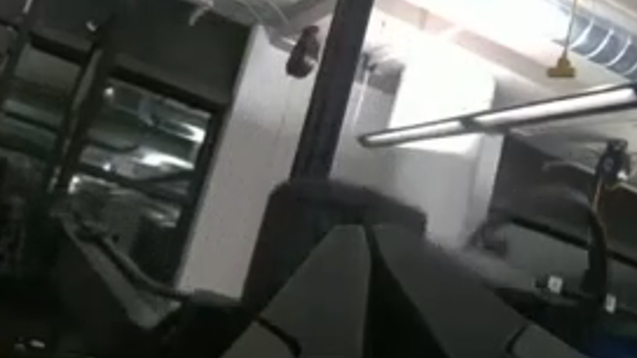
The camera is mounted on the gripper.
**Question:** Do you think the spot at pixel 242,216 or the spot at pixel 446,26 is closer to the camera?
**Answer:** The spot at pixel 446,26.

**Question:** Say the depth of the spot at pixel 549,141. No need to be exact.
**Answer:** 16 ft.

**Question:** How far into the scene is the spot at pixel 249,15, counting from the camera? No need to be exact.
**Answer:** 15 ft.

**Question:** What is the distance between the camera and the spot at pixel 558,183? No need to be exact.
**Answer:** 17 ft.

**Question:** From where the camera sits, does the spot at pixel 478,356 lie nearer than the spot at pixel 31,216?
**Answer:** Yes.

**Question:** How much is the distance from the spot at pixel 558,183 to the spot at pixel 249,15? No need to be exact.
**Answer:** 8 ft.

